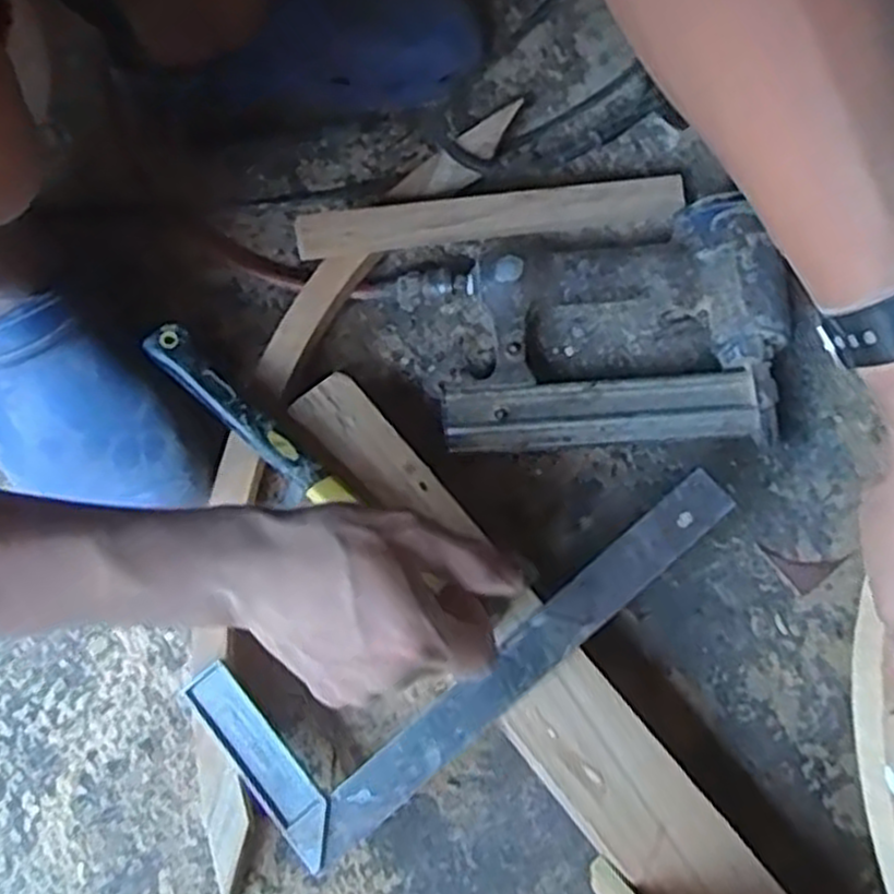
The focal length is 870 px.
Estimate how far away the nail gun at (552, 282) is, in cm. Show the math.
Endpoints: (439, 390), (792, 310)
True span ≈ 23.3 cm
Span in pixels = √((792 - 439)² + (390 - 310)²) = 362 px
Depth = focal length · true span / span in pixels = 870 · 23.3 / 362 = 56.0 cm
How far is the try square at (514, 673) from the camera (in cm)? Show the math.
Endpoints: (252, 795), (706, 472)
True span ≈ 30.9 cm
Span in pixels = √((706 - 252)² + (795 - 472)²) = 557 px
Depth = focal length · true span / span in pixels = 870 · 30.9 / 557 = 48.3 cm
